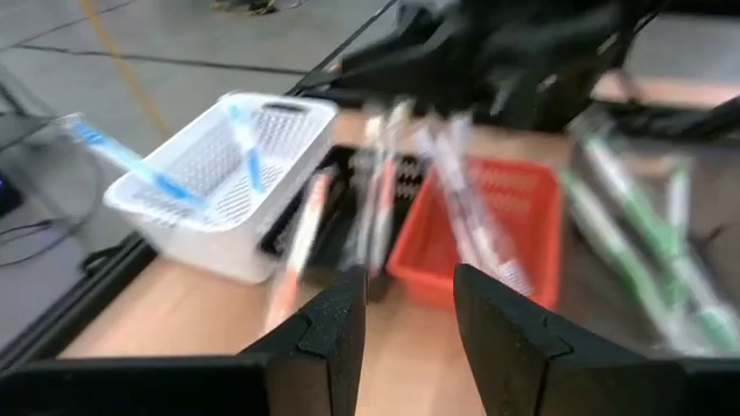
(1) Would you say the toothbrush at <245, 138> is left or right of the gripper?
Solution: Left
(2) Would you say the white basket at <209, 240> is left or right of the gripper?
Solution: Left
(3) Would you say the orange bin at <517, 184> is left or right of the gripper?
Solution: Right
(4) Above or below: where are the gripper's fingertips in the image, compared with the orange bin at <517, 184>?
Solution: Below
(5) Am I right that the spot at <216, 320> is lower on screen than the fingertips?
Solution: Yes
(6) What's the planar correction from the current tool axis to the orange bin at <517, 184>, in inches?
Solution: Right 4.8 inches; down 1.5 inches
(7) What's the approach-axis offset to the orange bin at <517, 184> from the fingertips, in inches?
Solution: 9.4 inches
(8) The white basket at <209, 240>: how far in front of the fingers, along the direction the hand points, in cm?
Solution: 17.0 centimetres
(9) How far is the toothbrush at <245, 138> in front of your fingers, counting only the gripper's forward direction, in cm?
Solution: 32.2 centimetres
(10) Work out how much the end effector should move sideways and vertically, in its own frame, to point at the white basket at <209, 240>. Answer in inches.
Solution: Left 5.5 inches; down 2.6 inches
